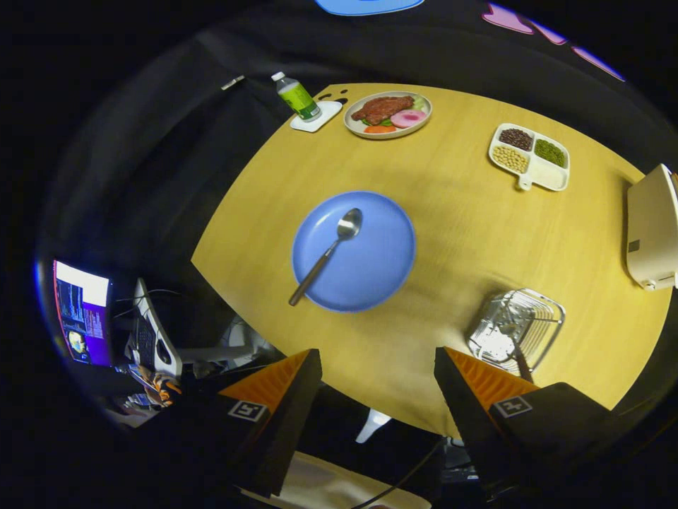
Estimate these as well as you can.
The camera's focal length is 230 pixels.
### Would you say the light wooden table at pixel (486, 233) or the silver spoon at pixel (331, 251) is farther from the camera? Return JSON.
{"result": "silver spoon"}

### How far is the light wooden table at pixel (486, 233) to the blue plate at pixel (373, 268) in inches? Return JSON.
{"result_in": 7.1}

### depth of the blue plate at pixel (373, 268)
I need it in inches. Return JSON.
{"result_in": 13.4}

